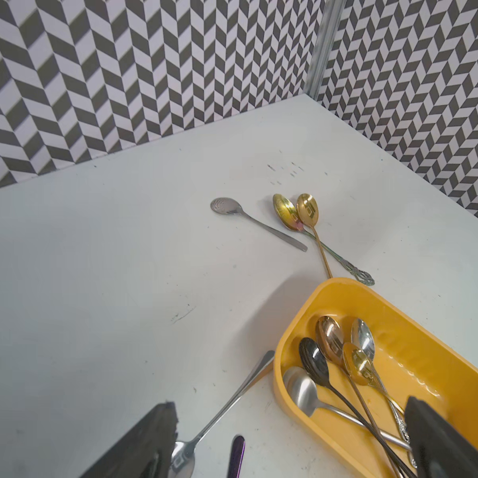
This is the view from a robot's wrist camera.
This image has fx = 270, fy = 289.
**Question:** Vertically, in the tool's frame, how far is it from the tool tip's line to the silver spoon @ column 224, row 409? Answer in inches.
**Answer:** down: 6.6

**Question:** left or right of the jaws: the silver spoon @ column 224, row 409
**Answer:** left

